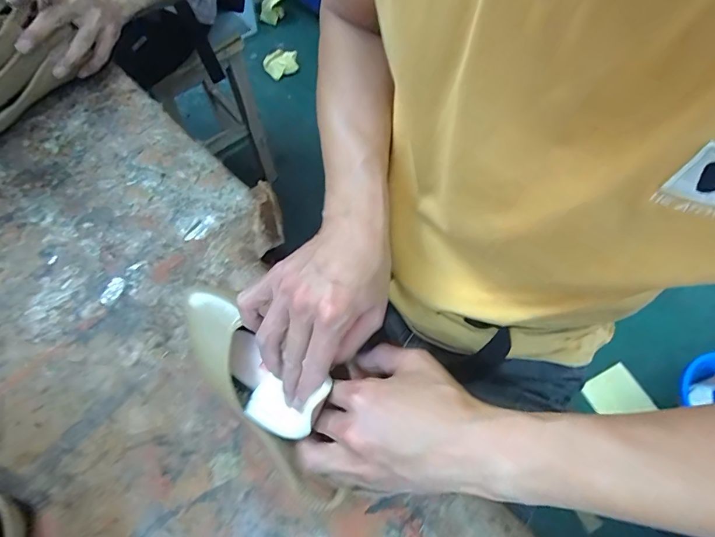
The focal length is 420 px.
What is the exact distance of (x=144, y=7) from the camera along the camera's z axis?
61.1 centimetres

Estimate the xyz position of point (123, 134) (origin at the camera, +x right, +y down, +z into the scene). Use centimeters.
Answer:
(-28.6, -16.4, 51.1)

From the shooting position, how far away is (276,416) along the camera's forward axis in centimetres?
34.7

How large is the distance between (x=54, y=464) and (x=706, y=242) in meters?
0.498

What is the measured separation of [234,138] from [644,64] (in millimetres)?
1094

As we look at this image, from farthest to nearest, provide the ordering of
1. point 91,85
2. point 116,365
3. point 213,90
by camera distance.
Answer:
point 213,90 → point 91,85 → point 116,365

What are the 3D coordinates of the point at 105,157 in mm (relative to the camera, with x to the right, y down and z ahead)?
(-299, -132, 494)

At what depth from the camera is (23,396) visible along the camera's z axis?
36.9 cm

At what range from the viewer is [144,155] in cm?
49.1

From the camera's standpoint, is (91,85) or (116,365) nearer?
(116,365)

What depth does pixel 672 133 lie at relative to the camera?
7.48 inches

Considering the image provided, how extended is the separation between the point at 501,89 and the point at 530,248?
0.377ft

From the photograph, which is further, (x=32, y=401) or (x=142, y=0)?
(x=142, y=0)

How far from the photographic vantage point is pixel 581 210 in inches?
9.81

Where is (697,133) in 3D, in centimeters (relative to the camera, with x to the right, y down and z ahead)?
(14.9, -5.9, 18.3)

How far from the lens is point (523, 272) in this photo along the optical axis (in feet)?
1.063

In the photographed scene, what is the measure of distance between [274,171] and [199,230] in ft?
3.068

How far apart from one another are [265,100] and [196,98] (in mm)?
255

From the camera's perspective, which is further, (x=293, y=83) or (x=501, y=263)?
(x=293, y=83)

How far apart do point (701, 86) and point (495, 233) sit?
6.08 inches

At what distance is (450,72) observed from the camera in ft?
0.845

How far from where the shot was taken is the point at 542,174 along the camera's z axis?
255 mm

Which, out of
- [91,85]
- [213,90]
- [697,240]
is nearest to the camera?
[697,240]
